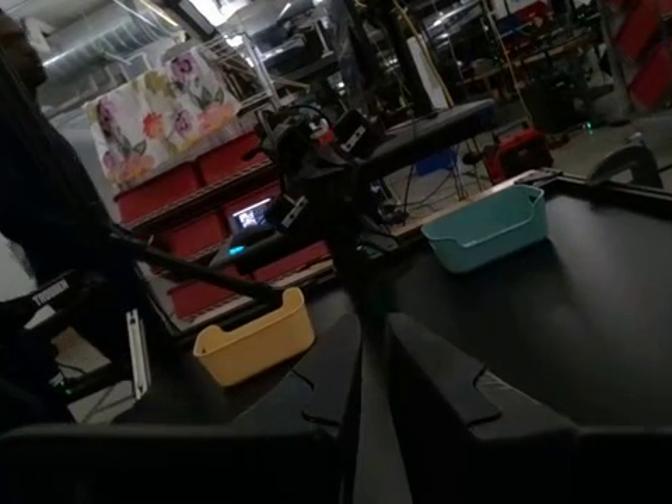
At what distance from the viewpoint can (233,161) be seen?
8.560ft

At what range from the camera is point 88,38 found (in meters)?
3.948

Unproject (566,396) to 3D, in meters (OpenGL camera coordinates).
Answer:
(0.167, -0.105, -0.333)

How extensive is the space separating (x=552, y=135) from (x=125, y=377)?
14.603ft

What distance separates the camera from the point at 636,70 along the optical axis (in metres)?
3.183

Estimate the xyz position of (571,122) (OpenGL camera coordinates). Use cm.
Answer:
(220.2, 121.0, -429.5)

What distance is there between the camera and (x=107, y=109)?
2.450 m

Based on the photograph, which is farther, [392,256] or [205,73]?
[205,73]

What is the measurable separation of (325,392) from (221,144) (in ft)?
8.711

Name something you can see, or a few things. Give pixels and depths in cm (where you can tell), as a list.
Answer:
- teal tray (486, 231)
- yellow tray (255, 336): 56.0 cm

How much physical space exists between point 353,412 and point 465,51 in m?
5.114

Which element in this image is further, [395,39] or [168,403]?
[395,39]

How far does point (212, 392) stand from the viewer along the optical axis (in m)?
0.585

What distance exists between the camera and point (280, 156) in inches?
23.53

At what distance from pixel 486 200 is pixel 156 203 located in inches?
92.91

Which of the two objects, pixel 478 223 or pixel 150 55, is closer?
pixel 478 223

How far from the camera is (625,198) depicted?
23.21 inches

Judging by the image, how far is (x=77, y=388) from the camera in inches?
32.17
